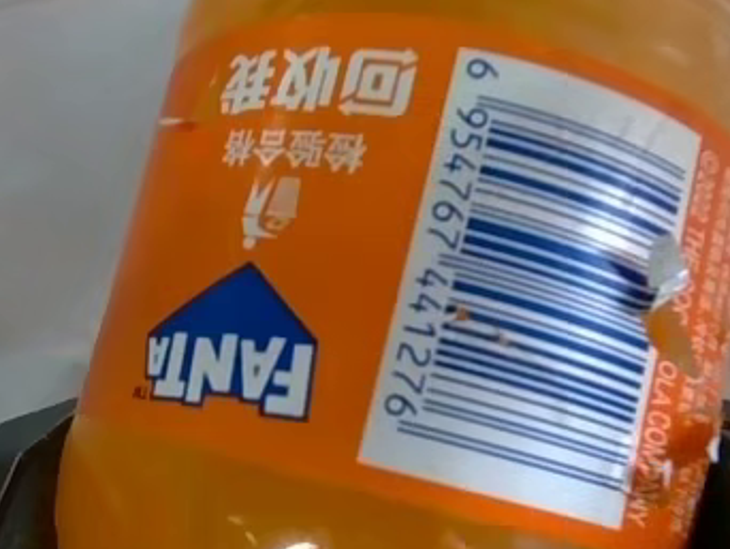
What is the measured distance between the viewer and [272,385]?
6.5 centimetres

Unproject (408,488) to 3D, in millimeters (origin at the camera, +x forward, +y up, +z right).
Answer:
(61, -16, 3)

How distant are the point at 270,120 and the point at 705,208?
0.120 ft

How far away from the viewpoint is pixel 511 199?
0.216 feet

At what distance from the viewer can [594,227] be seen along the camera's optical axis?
6.8 centimetres

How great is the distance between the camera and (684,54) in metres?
0.074

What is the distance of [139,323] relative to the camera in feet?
0.230

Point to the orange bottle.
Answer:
(423,379)

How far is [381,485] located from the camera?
0.061 metres

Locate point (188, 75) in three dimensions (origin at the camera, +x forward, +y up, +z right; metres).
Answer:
(0.078, 0.018, -0.016)

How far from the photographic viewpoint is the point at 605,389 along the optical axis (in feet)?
0.220

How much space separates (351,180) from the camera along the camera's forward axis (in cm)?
6.5

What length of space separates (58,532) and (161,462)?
0.013 meters

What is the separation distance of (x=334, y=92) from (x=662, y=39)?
1.09 inches

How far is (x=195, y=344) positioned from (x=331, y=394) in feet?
0.041
